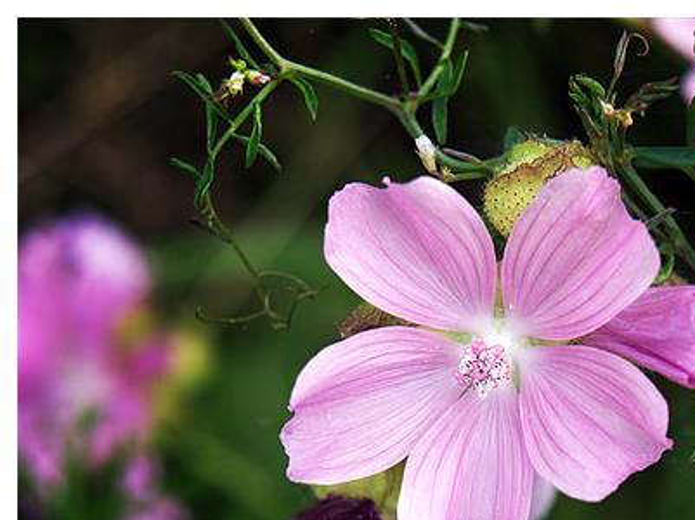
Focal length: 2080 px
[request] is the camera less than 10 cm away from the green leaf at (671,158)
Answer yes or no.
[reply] no
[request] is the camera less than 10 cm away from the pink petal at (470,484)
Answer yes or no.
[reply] no
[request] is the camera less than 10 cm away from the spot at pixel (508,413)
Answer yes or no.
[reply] no
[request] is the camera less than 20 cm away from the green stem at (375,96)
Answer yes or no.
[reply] no
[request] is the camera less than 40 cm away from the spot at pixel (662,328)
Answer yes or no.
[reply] yes
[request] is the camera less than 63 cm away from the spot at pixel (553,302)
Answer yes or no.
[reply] yes
